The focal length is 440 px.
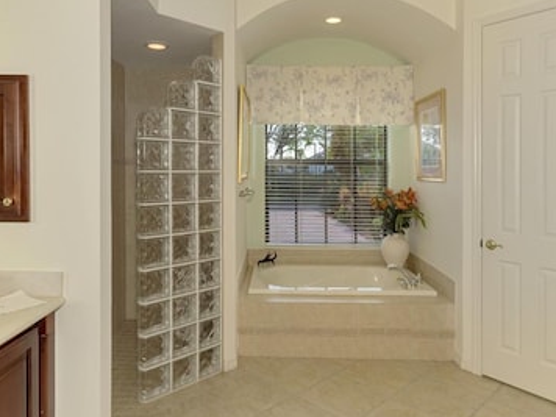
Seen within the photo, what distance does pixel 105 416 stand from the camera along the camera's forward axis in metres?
1.92

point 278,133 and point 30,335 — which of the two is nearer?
point 30,335

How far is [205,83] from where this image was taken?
2798 millimetres

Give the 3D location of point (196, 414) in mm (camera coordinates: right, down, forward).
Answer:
(-468, 1143, 2595)

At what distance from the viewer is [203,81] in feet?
9.21

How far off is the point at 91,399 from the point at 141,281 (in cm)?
85

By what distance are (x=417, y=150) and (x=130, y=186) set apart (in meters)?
2.58

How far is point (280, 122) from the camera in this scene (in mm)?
4115

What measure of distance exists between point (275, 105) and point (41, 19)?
260 cm

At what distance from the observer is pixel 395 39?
3846 mm

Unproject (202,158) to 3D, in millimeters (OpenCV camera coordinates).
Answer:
(-500, -334, 2852)

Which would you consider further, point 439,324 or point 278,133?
point 278,133

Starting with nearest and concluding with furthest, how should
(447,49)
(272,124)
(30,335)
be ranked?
(30,335)
(447,49)
(272,124)

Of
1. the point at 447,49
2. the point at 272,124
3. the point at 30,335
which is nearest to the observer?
the point at 30,335

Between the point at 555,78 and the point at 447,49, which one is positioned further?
the point at 447,49

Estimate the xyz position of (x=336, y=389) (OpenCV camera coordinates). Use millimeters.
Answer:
(357, 1117, 2917)

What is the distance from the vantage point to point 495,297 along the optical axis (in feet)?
9.90

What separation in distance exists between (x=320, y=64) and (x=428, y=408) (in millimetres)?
3054

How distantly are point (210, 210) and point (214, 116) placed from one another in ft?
2.06

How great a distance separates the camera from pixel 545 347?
9.28ft

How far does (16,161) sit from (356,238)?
340 centimetres

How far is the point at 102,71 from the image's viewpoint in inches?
68.4

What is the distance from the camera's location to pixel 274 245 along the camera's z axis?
4.52 m
